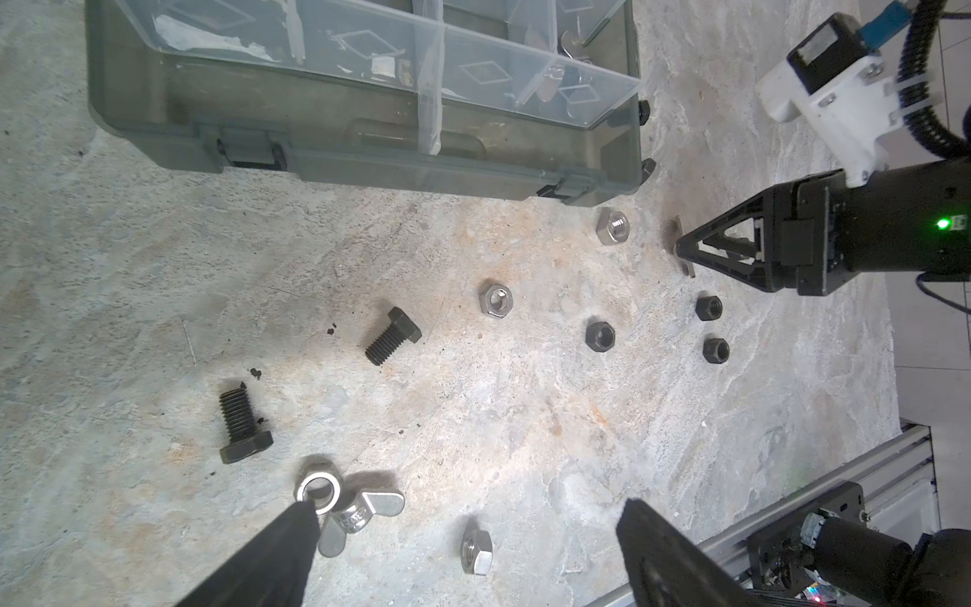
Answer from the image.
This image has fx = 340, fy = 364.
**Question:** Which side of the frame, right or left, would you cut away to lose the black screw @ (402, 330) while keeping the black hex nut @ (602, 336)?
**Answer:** left

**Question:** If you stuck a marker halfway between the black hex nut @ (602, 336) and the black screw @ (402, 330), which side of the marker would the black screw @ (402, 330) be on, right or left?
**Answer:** left

